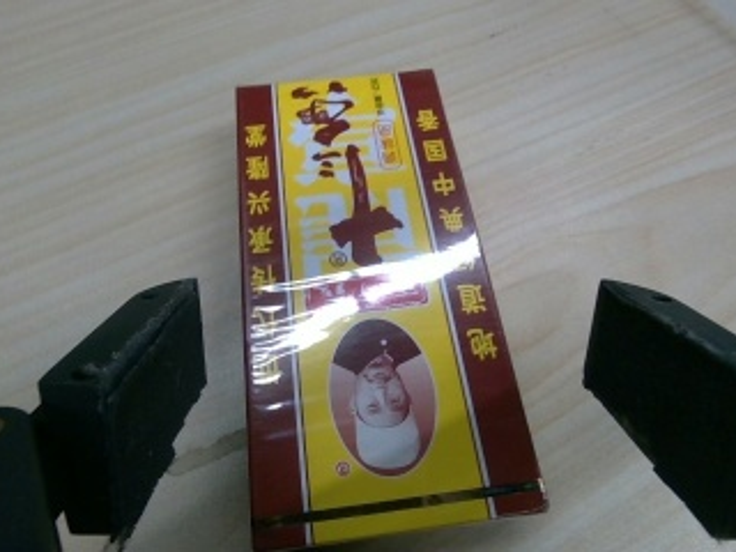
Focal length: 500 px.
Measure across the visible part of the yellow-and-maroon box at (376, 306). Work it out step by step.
Physical span ≈ 5.7 cm
Opposite edges: (244, 319), (493, 295)
Span in pixels = √((493 − 244)² + (319 − 295)²) = 250 px
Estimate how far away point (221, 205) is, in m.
0.156
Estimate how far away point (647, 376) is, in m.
0.081
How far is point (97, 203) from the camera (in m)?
0.157
